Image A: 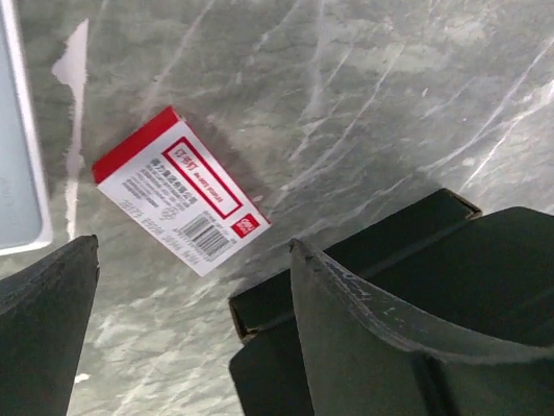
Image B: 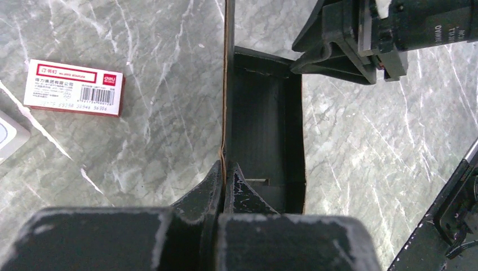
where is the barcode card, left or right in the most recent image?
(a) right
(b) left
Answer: b
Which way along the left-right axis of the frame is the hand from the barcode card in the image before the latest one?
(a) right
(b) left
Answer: a
